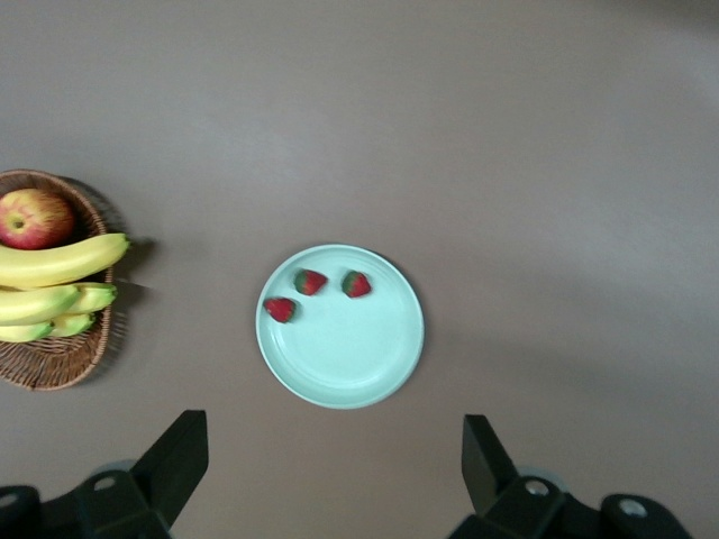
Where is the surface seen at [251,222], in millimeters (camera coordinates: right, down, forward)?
(-137, -63, 533)

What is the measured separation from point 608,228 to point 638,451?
277 mm

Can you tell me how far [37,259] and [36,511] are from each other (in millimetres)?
480

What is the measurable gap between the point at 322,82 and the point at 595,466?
569 millimetres

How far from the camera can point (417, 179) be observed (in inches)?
19.91

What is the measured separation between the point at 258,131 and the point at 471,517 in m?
0.502

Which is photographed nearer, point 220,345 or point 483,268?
point 483,268

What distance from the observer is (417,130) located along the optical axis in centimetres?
49.7

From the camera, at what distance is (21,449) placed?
616 millimetres

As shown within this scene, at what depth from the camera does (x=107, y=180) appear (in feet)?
1.779

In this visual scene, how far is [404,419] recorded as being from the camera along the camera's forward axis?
54.9cm

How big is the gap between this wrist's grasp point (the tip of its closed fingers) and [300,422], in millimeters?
427

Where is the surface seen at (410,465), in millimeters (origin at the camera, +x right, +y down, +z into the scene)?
(61, 246, 558)

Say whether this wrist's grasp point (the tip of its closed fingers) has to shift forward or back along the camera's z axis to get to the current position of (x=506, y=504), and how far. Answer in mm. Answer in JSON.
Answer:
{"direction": "back", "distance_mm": 66}

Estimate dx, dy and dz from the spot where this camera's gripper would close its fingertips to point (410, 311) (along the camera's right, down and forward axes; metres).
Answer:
(0.066, -0.018, 0.349)

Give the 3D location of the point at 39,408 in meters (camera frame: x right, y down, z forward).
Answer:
(-0.451, 0.187, 0.602)

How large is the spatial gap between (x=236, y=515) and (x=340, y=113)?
0.547 m

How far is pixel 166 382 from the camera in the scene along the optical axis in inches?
22.69

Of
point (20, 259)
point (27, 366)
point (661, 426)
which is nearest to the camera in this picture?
point (20, 259)

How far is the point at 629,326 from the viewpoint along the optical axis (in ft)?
1.660

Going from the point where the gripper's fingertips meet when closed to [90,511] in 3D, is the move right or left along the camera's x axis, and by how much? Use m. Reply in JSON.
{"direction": "left", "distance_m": 0.049}

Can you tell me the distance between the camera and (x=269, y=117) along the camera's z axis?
1.679ft

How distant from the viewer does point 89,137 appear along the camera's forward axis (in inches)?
21.11

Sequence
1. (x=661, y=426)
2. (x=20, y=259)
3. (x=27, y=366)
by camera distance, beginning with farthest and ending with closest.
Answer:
(x=27, y=366) → (x=661, y=426) → (x=20, y=259)

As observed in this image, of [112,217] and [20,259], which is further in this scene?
[112,217]

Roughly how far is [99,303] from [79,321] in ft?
0.150
